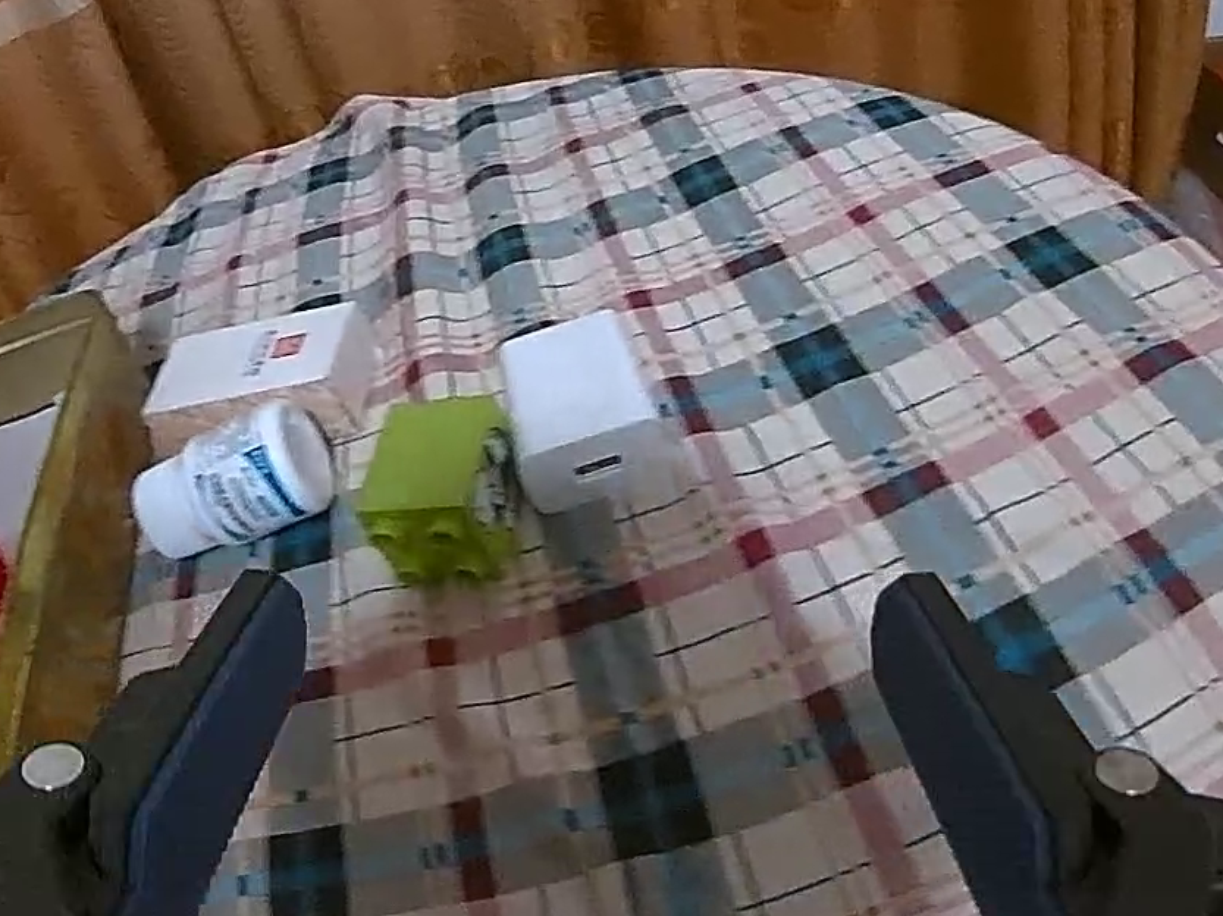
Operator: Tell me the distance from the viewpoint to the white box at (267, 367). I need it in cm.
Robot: 28.3
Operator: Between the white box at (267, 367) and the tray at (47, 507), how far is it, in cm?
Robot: 8.8
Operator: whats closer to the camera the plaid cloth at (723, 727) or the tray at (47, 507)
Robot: plaid cloth
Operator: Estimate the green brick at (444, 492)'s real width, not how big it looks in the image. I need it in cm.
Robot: 4.2
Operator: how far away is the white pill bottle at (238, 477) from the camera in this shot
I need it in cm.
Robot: 23.8
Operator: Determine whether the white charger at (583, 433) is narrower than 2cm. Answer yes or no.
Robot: No
